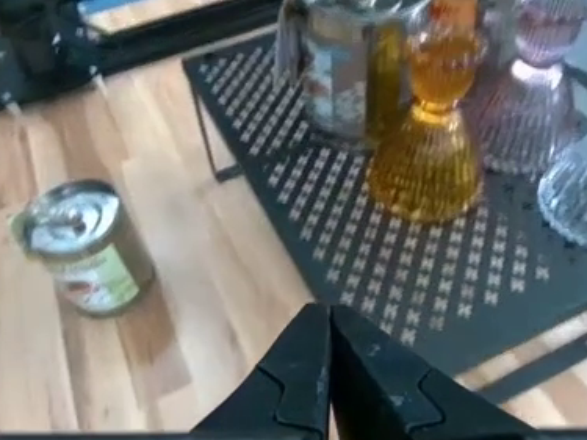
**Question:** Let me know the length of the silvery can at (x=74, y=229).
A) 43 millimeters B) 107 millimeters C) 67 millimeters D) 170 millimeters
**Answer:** B

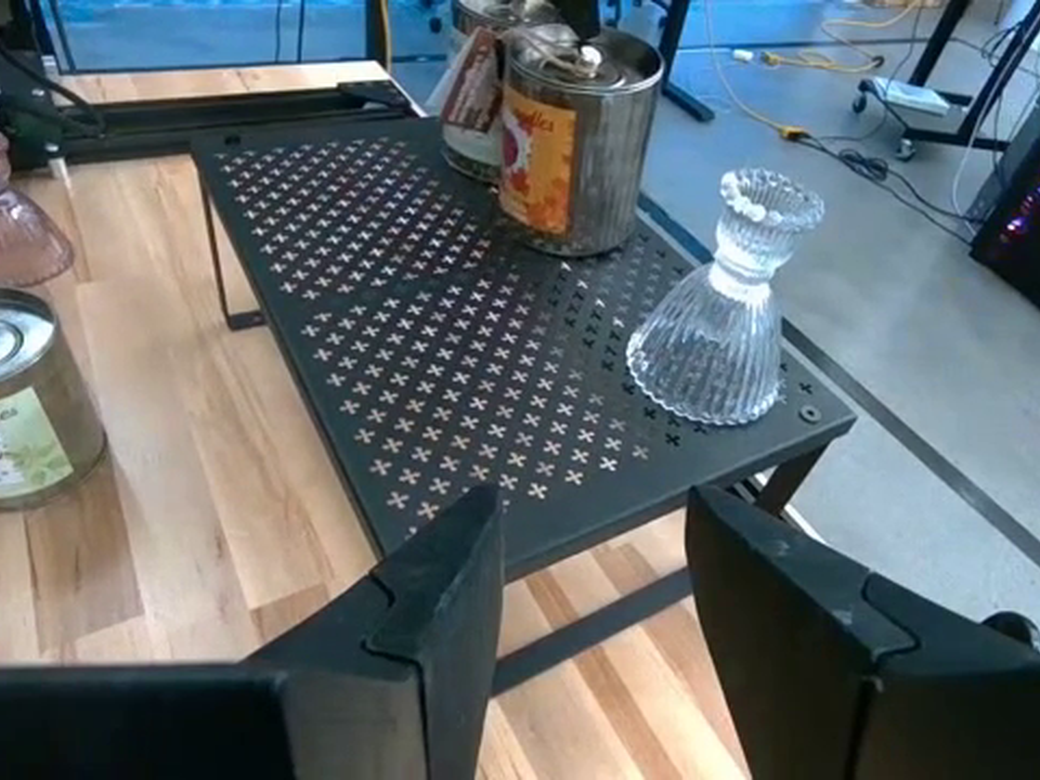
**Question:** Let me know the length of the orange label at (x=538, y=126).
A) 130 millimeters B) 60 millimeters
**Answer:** B

